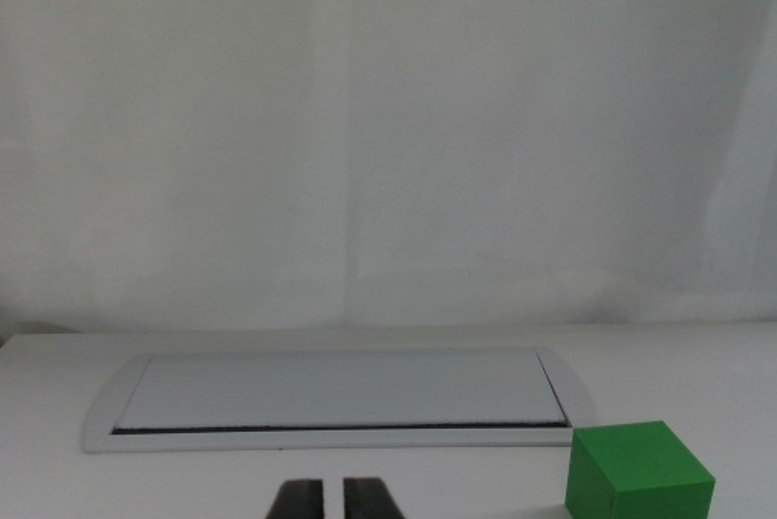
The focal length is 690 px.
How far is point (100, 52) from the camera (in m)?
0.463
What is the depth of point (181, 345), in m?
0.521
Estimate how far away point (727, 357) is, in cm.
50.1
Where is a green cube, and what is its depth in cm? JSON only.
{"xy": [640, 483], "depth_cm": 30.6}
